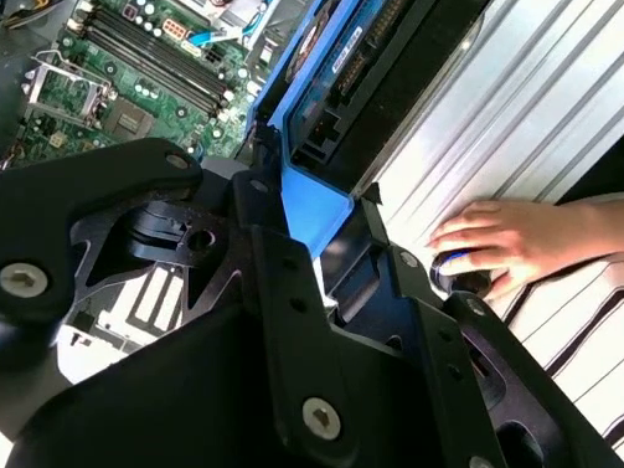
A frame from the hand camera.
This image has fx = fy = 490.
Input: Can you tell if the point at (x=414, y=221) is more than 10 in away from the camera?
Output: Yes.
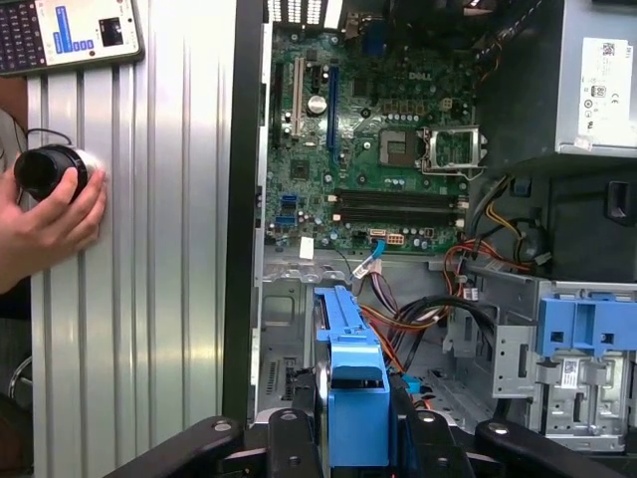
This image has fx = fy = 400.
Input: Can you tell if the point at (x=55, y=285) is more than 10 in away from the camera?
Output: Yes.
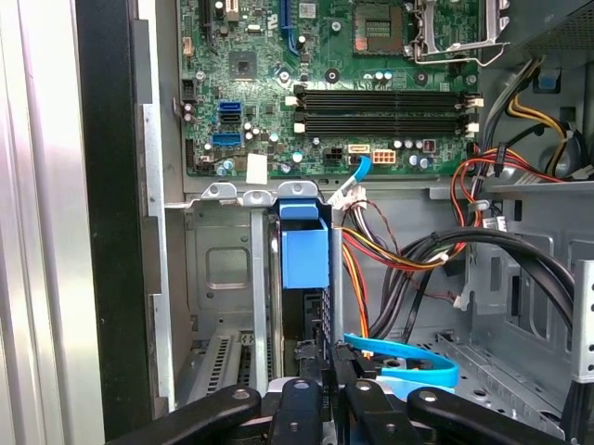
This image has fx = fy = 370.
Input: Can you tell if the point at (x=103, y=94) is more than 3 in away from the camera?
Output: Yes.
